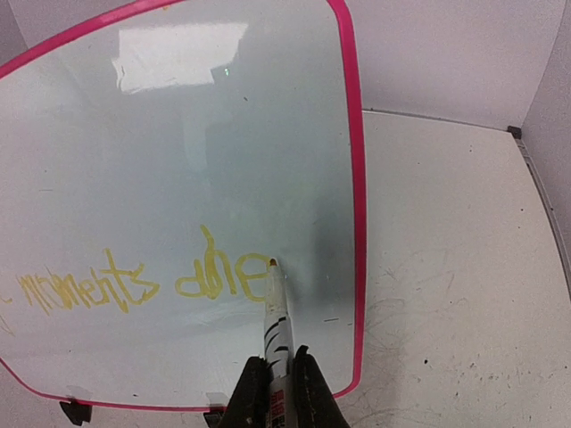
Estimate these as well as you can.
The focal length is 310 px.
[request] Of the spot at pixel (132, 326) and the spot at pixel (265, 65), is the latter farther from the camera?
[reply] no
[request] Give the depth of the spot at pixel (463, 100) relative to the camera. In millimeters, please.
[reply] 457 mm
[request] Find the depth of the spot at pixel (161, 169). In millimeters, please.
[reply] 139 mm
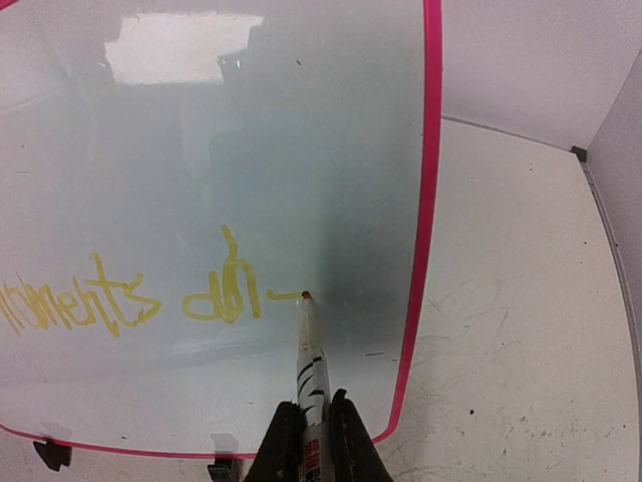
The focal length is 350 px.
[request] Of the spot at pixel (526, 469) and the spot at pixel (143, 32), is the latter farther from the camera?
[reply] no
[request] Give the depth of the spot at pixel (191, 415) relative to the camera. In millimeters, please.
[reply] 185 mm
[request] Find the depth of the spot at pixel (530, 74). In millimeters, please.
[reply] 395 mm
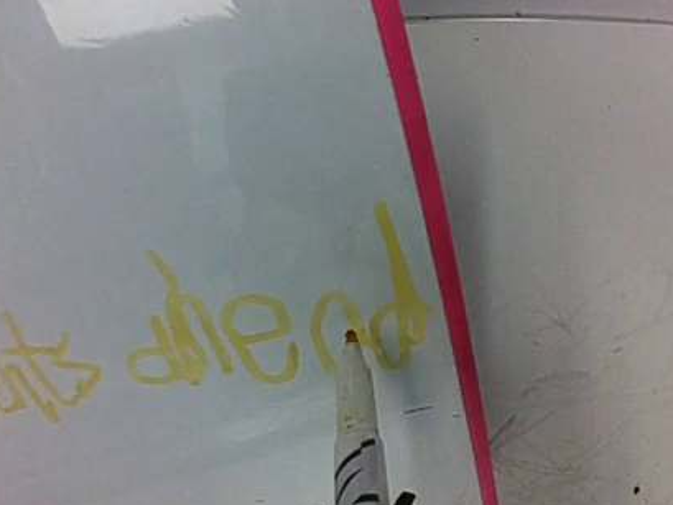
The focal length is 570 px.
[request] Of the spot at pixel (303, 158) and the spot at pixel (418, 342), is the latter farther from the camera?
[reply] yes
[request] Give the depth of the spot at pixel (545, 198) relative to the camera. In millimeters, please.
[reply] 352 mm
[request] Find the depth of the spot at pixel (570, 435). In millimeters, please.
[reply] 263 mm
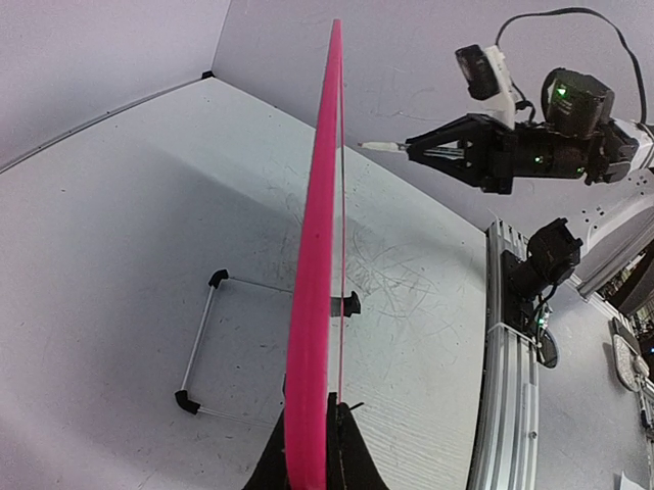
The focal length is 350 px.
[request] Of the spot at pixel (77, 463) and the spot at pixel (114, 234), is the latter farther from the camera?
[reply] yes
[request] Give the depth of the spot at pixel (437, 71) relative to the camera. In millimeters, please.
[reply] 578 mm
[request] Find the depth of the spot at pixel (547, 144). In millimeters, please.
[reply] 299 mm
